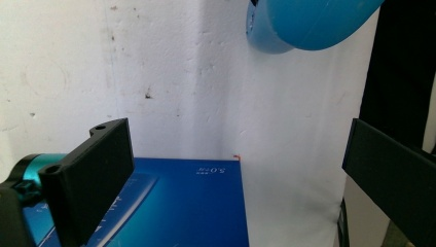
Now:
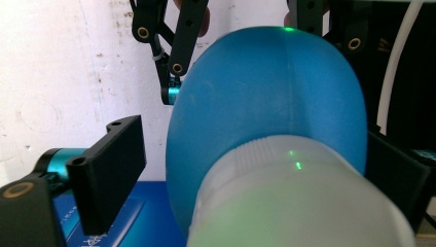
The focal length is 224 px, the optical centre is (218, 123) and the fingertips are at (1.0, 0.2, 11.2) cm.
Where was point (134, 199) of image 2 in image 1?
[145, 174]
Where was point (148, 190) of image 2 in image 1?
[162, 167]
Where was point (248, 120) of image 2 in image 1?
out of view
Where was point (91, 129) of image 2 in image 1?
[101, 95]
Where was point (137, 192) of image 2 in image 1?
[149, 169]
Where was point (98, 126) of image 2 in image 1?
[109, 92]
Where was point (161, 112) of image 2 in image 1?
[181, 77]
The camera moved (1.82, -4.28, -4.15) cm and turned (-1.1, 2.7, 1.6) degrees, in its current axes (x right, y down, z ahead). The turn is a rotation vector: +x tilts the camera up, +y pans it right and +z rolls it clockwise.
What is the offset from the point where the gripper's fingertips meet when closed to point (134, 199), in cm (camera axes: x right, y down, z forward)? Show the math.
Same point in image 1: (145, 174)
Lens distortion: small
Corrected for the turn = (145, 174) rotated by (1.1, -2.7, -1.6) degrees = (135, 172)
Parallax in y = 172 − 199 = -27 px
Pixels from centre = 172 − 123 = 49 px
Depth = (focal length × move down − pixels from centre × move ahead) ÷ parallax = (224 × (-4.28) − 49 × (-4.15)) ÷ (-27) = (-958.72 − (-203.35)) ÷ (-27) = -755.37 ÷ (-27) = 28.0 cm
Right of the camera = (x − centre x) × depth ÷ focal length = (134 − 218) × 28.0 ÷ 224 = -10.5 cm
Down from the camera = (y − centre y) × depth ÷ focal length = (199 − 123) × 28.0 ÷ 224 = 9.5 cm
From the fingertips = (right, down, depth) − fingertips = (-10.5, 9.5, 28.0) − (1.0, 0.2, 11.2) = (-11.5, 9.3, 16.8) cm
Between the fingers? no
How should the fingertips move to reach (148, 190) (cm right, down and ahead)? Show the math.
Same point in image 1: (162, 167)
Lens distortion: small
Corrected for the turn = (162, 167) rotated by (1.1, -2.7, -1.6) degrees = (152, 165)
Parallax in y = 165 − 190 = -25 px
Pixels from centre = 165 − 123 = 42 px
Depth = (focal length × move down − pixels from centre × move ahead) ÷ parallax = (224 × (-4.28) − 42 × (-4.15)) ÷ (-25) = (-958.72 − (-174.3)) ÷ (-25) = -784.42 ÷ (-25) = 31.4 cm
Right of the camera = (x − centre x) × depth ÷ focal length = (148 − 218) × 31.4 ÷ 224 = -9.8 cm
Down from the camera = (y − centre y) × depth ÷ focal length = (190 − 123) × 31.4 ÷ 224 = 9.4 cm
From the fingertips = (right, down, depth) − fingertips = (-9.8, 9.4, 31.4) − (1.0, 0.2, 11.2) = (-10.8, 9.2, 20.2) cm
Between the fingers? no
